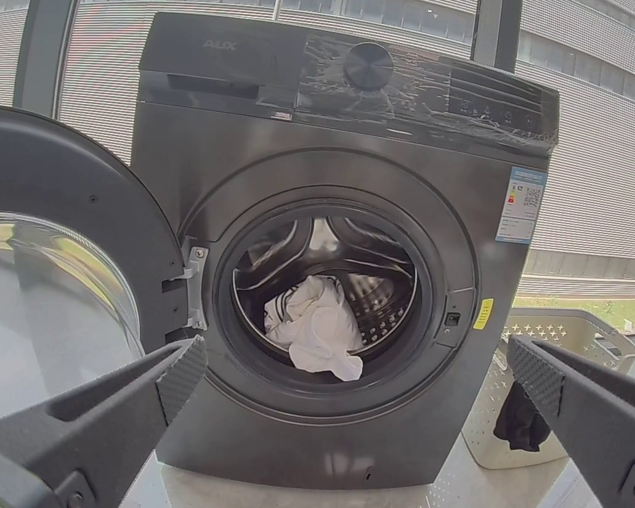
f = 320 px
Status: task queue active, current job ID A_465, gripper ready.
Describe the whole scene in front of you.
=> A dark front-loading washing machine stands with its round door swung open to the left and white laundry in its drum. A pale perforated basket with a black cloth over its side sits to the right, and a building with ribbed walls is visible behind. Your two gripper fingers reach in from the lower corners.
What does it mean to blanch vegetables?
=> Boil briefly, then cool in ice water
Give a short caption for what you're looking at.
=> Open front-loading washer with laundry inside
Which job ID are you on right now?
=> A_465
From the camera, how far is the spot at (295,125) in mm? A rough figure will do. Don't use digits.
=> three hundred sixty-seven millimetres
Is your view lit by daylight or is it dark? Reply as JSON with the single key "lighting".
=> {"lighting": "daylight"}
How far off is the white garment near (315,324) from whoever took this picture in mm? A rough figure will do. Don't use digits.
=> five hundred fifty-eight millimetres
